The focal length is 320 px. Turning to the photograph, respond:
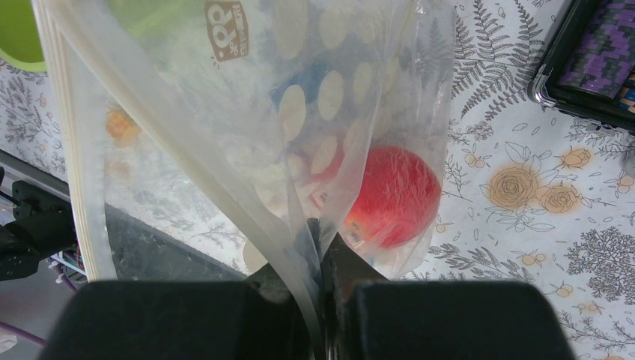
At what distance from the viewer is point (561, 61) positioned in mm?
240

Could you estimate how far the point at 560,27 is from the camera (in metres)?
0.249

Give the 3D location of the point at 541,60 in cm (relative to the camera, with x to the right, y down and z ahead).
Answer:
(18.2, -10.2, 26.5)

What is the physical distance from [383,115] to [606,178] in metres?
0.204

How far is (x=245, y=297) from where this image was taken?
0.108 ft

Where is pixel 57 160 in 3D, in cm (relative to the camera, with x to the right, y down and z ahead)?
(-37.5, -3.4, 45.6)

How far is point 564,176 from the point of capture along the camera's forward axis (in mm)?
291

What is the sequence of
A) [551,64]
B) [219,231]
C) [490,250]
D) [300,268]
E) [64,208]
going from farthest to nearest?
[64,208] > [219,231] > [490,250] > [551,64] > [300,268]

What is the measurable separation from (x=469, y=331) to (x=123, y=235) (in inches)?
20.03

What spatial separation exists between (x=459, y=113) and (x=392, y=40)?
0.300 ft

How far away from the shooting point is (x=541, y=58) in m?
0.264

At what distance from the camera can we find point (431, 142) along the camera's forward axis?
1.012 ft

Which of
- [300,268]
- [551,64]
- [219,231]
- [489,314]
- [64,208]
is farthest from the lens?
[64,208]

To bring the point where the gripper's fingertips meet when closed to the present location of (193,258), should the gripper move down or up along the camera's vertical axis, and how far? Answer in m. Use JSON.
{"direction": "down", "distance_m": 0.083}

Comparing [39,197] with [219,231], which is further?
[39,197]

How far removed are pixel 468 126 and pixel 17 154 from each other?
612mm

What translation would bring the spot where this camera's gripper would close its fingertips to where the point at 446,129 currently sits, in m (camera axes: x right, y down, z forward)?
(0.120, -0.070, 0.157)

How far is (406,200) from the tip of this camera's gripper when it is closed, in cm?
13.9

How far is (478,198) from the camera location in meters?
0.316

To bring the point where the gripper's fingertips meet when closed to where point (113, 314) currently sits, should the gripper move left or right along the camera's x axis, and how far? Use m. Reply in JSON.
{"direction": "left", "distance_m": 0.020}

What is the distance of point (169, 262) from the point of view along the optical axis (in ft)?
1.460

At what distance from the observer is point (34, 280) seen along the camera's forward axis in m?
0.552

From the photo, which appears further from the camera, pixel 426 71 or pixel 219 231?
pixel 219 231

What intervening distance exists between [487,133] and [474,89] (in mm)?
42

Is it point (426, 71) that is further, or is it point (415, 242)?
point (415, 242)

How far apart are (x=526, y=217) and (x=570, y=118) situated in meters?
0.096

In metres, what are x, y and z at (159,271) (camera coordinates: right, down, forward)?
(-0.224, 0.121, 0.447)
